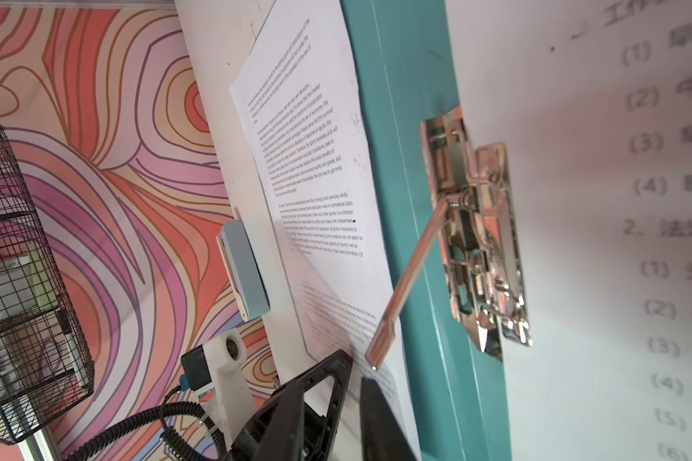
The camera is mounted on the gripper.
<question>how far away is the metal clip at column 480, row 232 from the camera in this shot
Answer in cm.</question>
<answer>Depth: 11.7 centimeters.</answer>
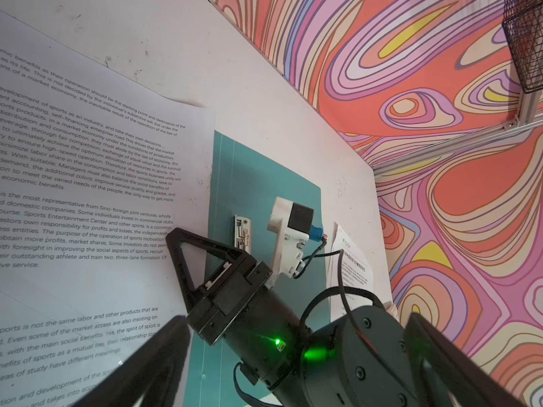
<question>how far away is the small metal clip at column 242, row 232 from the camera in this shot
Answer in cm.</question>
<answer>Depth: 30.8 centimeters.</answer>
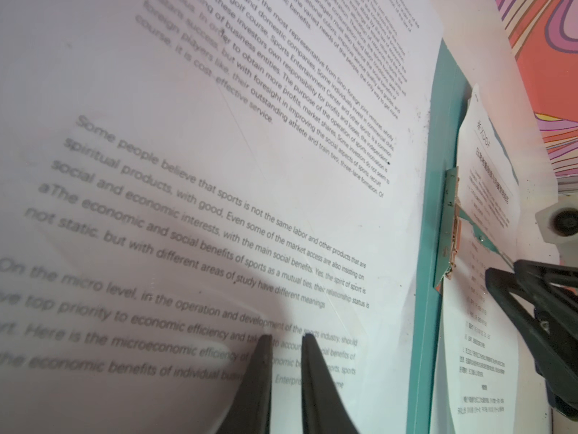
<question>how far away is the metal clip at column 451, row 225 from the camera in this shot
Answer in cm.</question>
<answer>Depth: 19.5 centimeters.</answer>
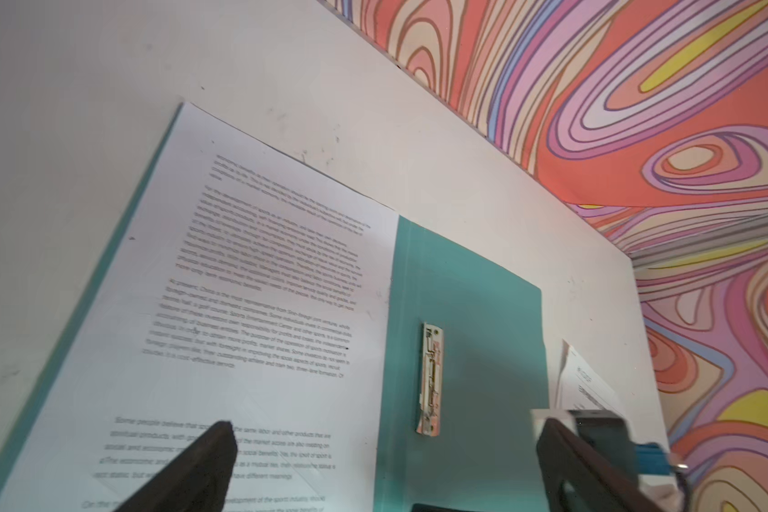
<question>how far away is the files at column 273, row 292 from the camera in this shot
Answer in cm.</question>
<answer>Depth: 24.6 centimeters.</answer>
